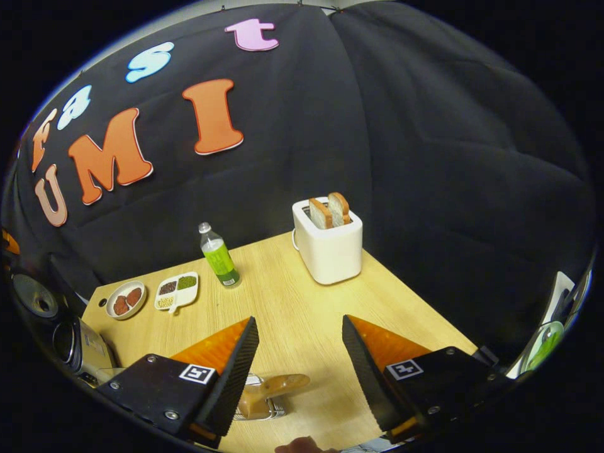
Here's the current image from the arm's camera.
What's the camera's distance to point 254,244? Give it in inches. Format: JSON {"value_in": 28.7}
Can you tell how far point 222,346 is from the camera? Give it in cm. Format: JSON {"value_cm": 9.2}
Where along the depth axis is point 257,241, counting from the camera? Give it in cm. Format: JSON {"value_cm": 80.5}
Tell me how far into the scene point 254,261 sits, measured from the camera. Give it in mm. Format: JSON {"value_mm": 626}
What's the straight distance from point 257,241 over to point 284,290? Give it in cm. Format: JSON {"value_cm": 36.5}
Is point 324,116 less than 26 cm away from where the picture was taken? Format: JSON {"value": false}
